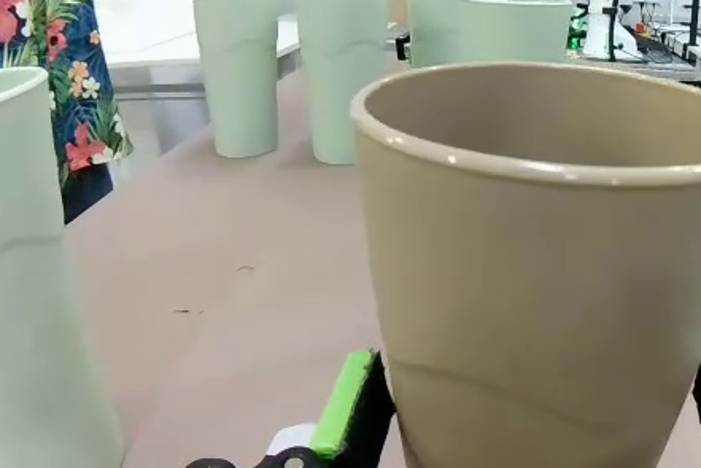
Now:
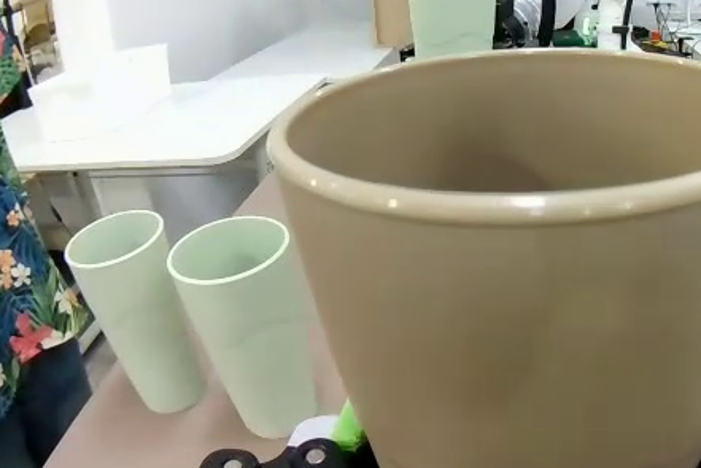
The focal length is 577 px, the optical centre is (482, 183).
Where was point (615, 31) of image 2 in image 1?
[605, 11]
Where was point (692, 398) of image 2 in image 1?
on the gripper
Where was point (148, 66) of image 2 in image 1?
out of view
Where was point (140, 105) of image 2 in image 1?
[170, 31]
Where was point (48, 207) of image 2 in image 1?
hidden
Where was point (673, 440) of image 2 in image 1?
on the gripper
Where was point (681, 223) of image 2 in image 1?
on the gripper
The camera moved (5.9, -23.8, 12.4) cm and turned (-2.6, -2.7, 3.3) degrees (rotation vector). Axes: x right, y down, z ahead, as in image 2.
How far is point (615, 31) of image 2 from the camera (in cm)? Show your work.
Match in image 1: (605, 11)
Lens distortion: small
With the camera's turn undone = (605, 11) rotated by (2.6, 2.7, -3.3) degrees = (625, -28)
Disparity in y = -28 - 31 = -59 px
Pixels from centre = -28 - 183 = -211 px
Depth = (focal length * move down - pixels from centre * move ahead) / disparity = (577 * (-23.8) - (-211) * 12.4) / (-59) = (-13732.6 - (-2616.4)) / (-59) = -11116.2 / (-59) = 188.4 cm
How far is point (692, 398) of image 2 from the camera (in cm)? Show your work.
Match in image 1: it moves with the camera, so can't triangulate
Depth by eye ~ 7.6 cm
